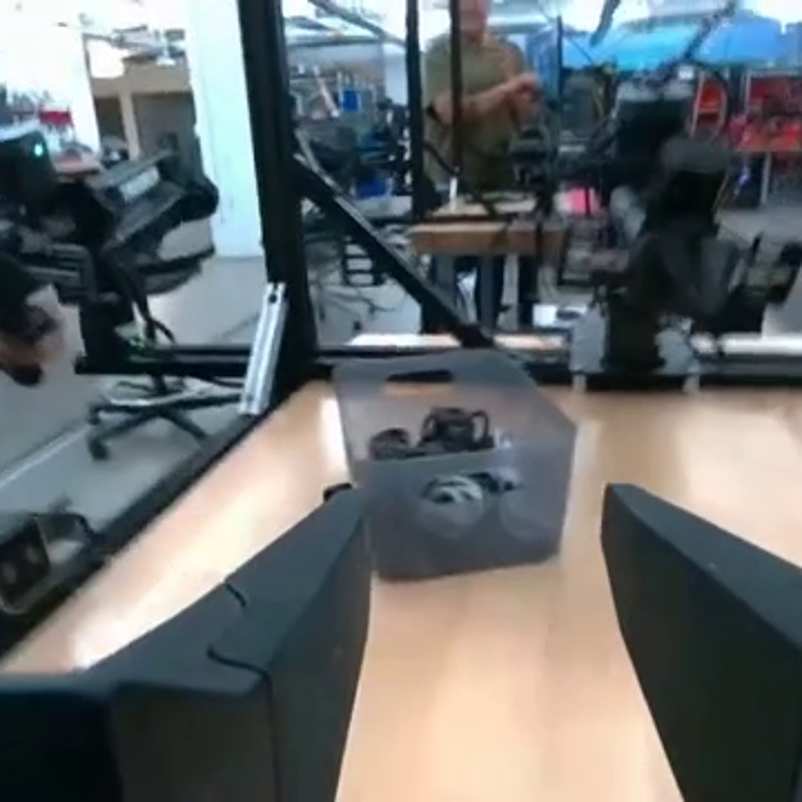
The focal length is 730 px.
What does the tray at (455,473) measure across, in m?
0.130

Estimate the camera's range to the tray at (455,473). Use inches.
16.5

